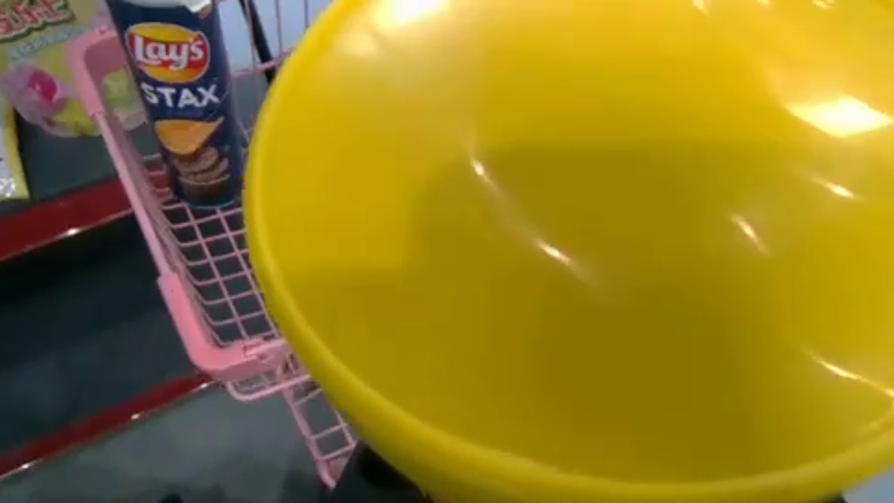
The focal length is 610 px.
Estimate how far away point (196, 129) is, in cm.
46.1
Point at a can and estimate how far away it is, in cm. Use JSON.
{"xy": [185, 45], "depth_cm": 39.9}
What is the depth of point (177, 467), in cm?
103.1
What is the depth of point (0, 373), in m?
0.96
